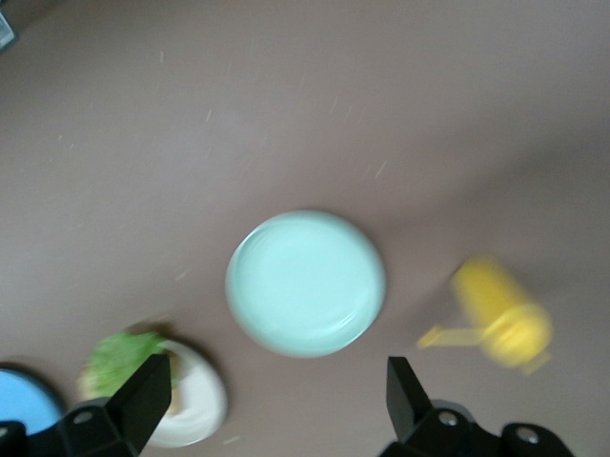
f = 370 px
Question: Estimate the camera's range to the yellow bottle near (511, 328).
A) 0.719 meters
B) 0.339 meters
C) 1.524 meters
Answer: B

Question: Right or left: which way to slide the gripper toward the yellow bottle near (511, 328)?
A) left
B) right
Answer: B

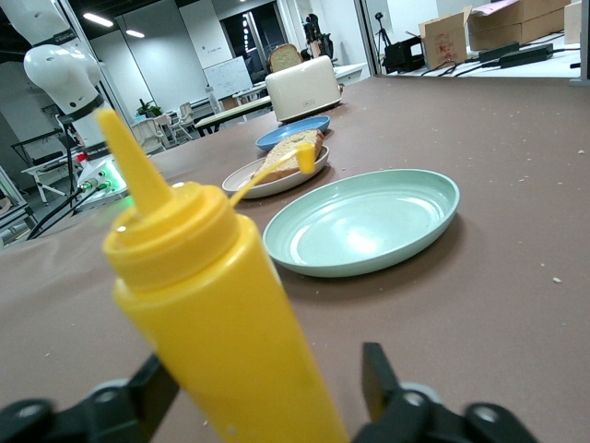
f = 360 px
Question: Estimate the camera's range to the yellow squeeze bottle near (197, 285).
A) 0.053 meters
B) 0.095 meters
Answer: B

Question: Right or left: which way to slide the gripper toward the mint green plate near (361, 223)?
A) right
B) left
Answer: A

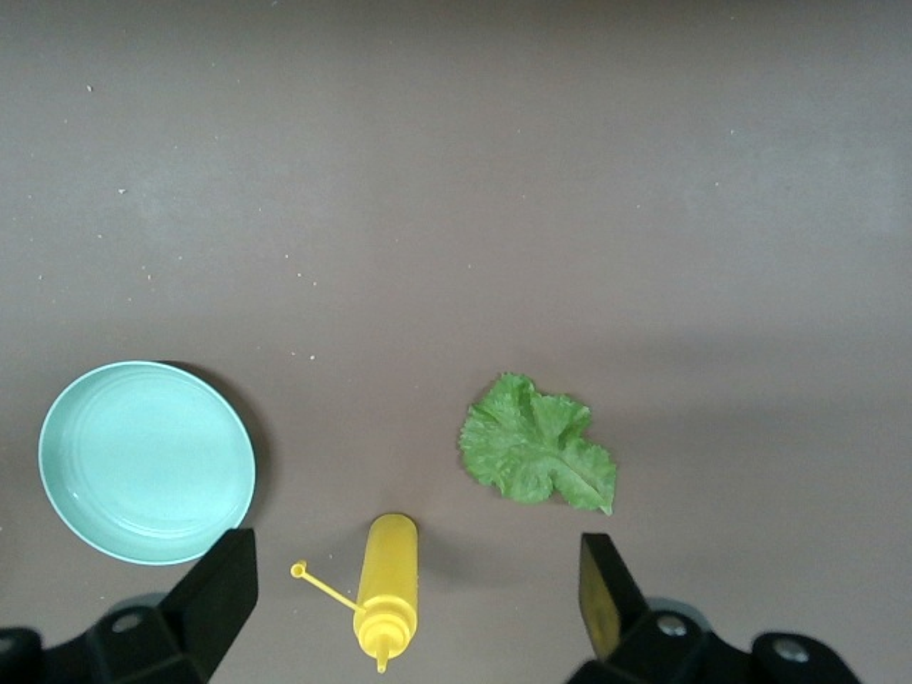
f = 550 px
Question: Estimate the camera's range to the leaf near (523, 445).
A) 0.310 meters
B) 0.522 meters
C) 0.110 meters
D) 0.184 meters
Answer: B

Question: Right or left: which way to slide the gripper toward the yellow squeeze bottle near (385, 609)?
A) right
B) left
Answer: B

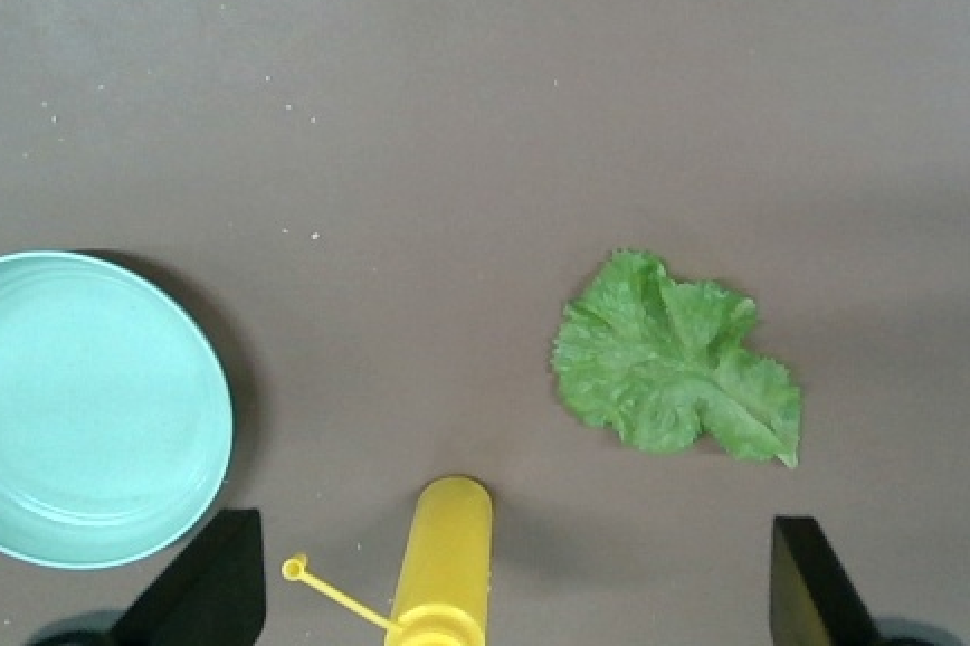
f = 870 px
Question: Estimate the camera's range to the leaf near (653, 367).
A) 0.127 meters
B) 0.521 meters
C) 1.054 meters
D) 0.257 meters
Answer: B

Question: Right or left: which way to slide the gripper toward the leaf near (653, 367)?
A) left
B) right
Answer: B

